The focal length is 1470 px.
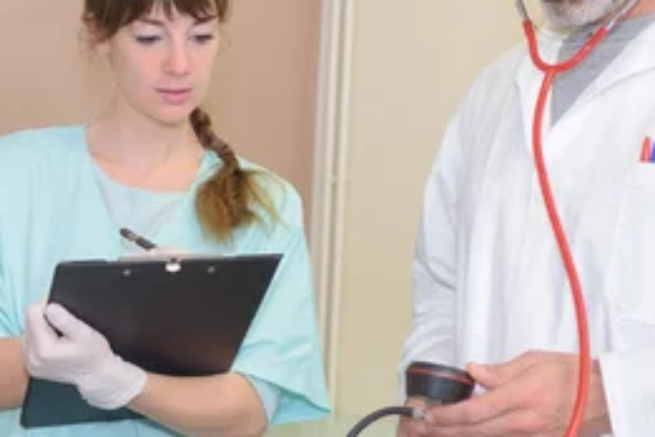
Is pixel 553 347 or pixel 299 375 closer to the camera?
pixel 553 347

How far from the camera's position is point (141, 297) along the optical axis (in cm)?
163

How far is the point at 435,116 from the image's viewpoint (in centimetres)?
329

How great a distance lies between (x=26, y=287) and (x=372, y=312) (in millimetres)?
1521

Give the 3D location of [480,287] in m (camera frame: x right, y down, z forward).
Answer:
(0.18, 0.08, 1.70)

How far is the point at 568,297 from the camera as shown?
1.62m

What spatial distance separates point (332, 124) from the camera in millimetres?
3393

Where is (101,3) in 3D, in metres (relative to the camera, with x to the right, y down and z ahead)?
(-0.30, -0.28, 1.92)

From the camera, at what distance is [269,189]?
204 cm

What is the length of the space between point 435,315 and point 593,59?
0.37 m

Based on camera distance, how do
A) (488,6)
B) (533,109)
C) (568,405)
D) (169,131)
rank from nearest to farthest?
(568,405) < (533,109) < (169,131) < (488,6)

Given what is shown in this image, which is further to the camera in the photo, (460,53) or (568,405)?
(460,53)

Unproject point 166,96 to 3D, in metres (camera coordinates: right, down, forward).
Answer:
(-0.21, -0.16, 1.93)

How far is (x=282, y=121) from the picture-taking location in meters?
3.33

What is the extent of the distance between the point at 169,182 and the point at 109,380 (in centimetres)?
41

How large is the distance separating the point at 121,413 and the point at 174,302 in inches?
11.0

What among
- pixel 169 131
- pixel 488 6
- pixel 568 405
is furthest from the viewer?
pixel 488 6

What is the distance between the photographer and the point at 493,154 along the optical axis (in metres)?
1.75

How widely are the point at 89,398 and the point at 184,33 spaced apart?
1.67 feet

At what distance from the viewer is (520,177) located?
1693 millimetres

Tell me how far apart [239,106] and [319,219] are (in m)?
0.38

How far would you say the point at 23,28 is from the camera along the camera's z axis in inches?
103

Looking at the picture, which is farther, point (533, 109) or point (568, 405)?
point (533, 109)
